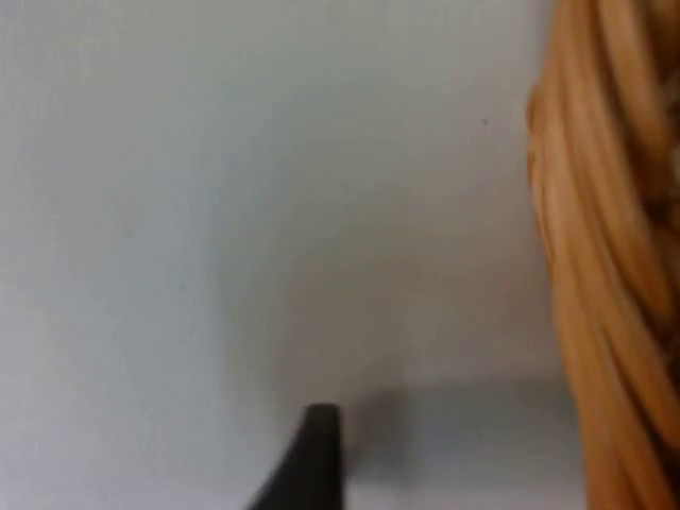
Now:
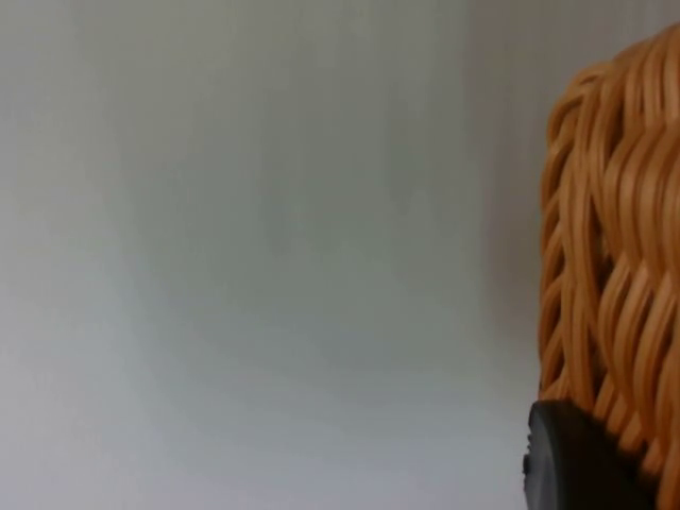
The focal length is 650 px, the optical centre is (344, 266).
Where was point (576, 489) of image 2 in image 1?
on the gripper
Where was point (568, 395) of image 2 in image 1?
moved
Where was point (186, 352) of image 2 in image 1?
out of view
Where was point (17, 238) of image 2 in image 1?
out of view
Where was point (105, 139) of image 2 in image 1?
out of view
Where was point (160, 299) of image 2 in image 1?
out of view
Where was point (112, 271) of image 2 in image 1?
out of view
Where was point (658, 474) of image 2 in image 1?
on the gripper
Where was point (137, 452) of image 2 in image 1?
out of view
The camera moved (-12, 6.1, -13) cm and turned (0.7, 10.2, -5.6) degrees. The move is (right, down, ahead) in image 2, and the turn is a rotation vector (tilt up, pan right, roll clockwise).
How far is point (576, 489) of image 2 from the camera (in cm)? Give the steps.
In image 1: it moves with the camera, so can't triangulate
Estimated depth: about 11.0 cm
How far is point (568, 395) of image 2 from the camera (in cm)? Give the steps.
In image 1: it moved, so can't triangulate
Estimated depth: about 13.5 cm
